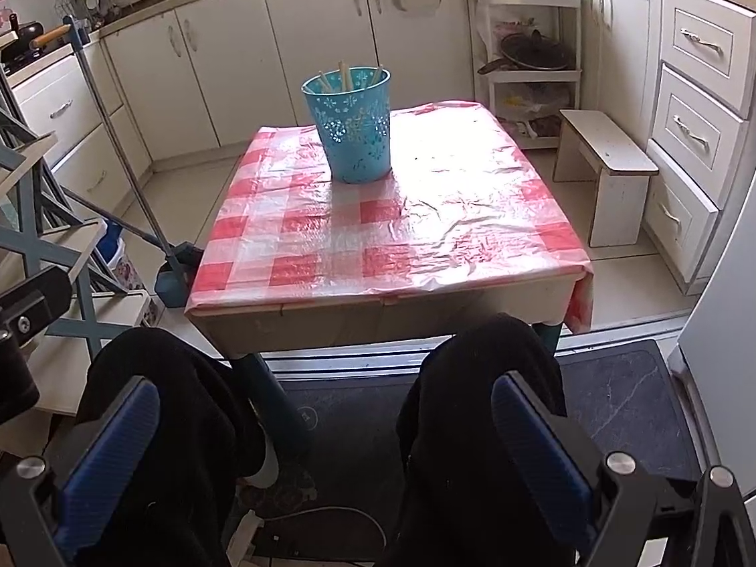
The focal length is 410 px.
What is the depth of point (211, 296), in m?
0.49
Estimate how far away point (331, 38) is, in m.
1.40
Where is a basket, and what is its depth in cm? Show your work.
Location: (353, 120)
Opposite edges: (316, 125), (389, 125)
Size in the image = 389 - 316 = 73 px
Physical size ≈ 10.9 cm
Depth = focal length × physical size / size in the image = 410 × 10.9 / 73 = 61.2 cm
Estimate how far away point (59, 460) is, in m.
0.07
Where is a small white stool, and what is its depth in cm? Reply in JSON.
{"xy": [599, 150], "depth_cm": 88.4}
